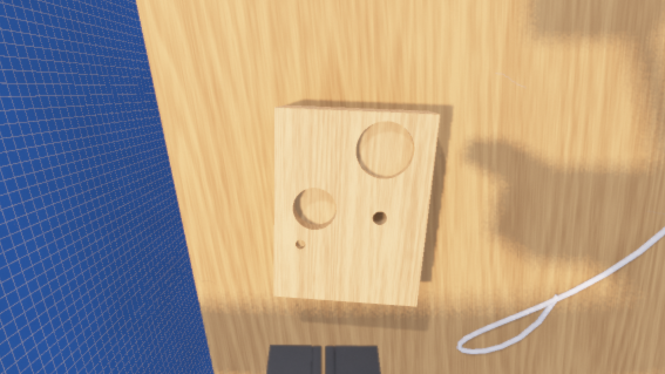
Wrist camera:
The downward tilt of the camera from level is 76 degrees.
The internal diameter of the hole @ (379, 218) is 10 mm.
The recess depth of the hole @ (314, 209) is 12 mm.
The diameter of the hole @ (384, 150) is 39 mm.
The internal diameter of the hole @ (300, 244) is 7 mm.
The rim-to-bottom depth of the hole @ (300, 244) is 5 mm.
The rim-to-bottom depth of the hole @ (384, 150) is 8 mm.
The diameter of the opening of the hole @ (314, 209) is 32 mm.
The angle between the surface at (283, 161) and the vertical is 90 degrees.
